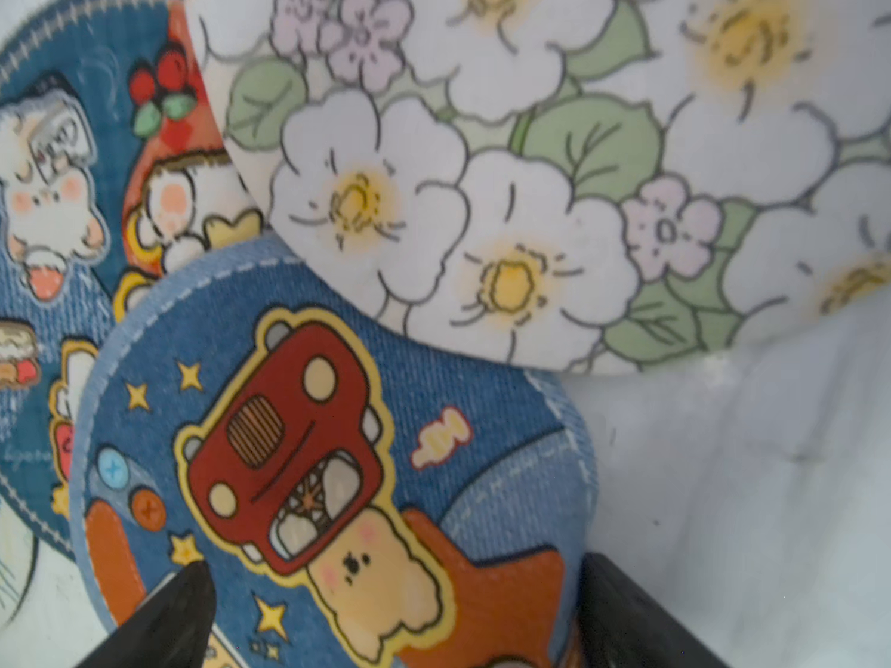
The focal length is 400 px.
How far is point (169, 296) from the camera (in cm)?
10.6
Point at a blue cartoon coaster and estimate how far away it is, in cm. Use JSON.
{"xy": [372, 475], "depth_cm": 9.4}
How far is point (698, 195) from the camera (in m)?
0.08
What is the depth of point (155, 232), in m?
0.12
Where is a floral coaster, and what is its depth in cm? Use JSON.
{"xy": [575, 185], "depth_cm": 8.5}
